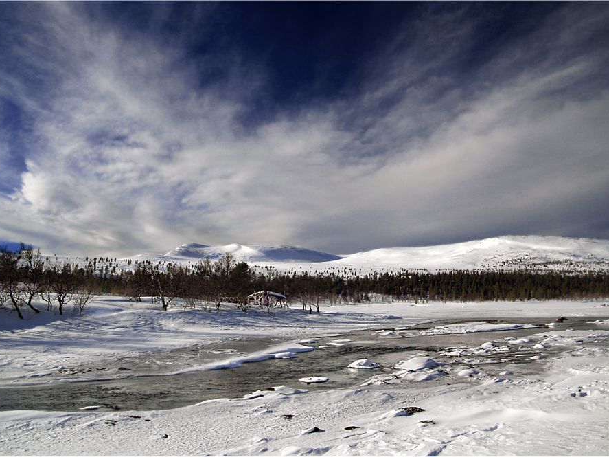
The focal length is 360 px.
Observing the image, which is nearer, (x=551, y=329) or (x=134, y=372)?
(x=134, y=372)

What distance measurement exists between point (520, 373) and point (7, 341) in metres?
33.5

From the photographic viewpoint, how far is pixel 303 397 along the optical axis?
13.1 m

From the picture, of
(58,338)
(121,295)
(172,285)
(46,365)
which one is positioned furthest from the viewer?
(121,295)

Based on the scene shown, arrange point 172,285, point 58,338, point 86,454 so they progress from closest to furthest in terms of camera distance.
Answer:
point 86,454 → point 58,338 → point 172,285

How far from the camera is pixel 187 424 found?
33.7ft

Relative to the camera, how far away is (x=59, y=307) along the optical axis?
3849 cm

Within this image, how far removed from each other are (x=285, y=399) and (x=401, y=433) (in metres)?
5.67

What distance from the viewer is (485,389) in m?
13.2

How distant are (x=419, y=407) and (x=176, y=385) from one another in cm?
1052

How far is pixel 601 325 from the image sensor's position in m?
44.5

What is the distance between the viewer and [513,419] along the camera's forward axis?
877 centimetres

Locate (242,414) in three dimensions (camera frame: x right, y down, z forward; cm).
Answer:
(-193, 580, 1117)

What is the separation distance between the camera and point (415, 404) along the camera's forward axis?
11708mm

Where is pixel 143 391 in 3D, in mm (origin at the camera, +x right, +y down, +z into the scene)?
(-6709, 6788, 14840)

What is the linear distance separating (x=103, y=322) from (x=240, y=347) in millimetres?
17346

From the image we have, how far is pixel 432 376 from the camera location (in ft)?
53.3

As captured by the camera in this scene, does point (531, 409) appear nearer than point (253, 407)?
Yes

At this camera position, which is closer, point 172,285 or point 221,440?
point 221,440

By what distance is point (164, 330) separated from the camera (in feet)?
120

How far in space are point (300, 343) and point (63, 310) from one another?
2688 centimetres

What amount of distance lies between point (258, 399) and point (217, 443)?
14.0ft

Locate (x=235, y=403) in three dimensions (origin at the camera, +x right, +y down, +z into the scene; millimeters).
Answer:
(-2380, 6079, 12397)
